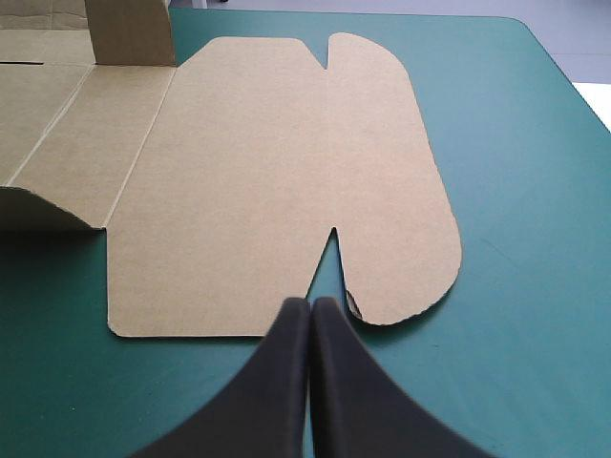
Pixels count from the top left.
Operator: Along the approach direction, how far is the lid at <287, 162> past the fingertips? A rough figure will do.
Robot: 32 cm.
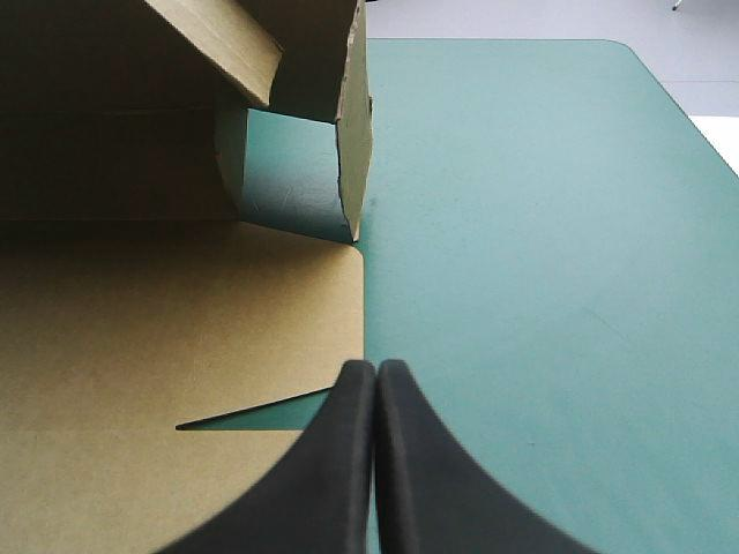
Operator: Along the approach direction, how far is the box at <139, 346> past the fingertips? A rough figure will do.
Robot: 19 cm.
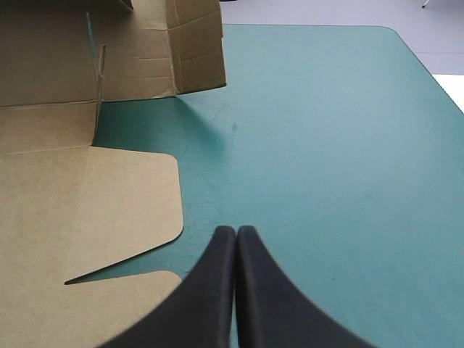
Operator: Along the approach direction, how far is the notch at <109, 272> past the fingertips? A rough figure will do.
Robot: 14 cm.
